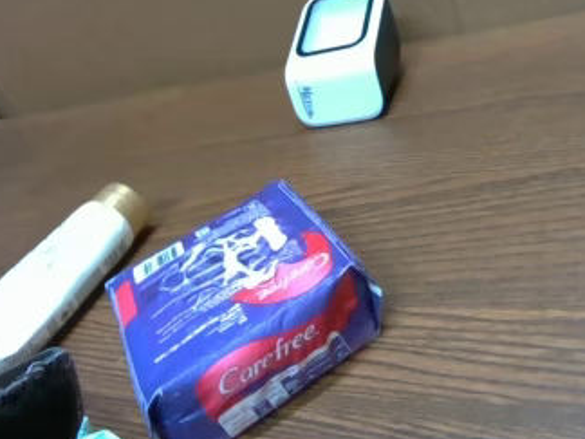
Measured from the fingertips, the white tube at <9, 324> is 37 cm away.
